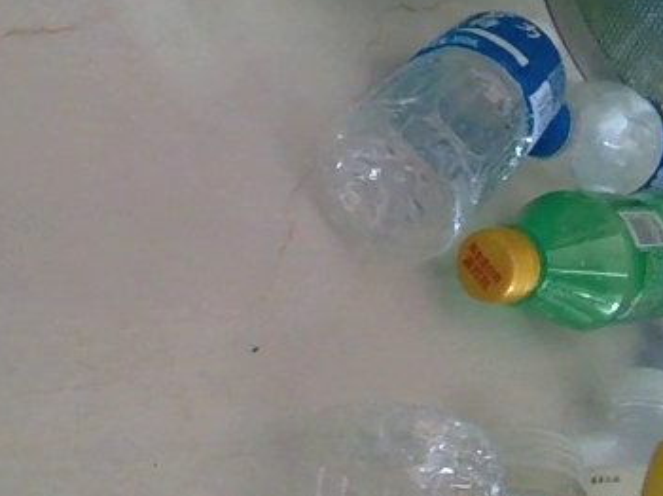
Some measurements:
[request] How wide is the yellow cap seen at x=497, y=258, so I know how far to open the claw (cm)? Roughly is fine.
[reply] 3
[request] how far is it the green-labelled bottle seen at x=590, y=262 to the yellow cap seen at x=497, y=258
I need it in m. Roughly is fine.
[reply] 0.04
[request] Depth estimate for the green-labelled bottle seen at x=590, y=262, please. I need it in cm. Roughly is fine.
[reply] 30
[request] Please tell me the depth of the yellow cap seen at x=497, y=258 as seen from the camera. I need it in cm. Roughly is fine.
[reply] 29
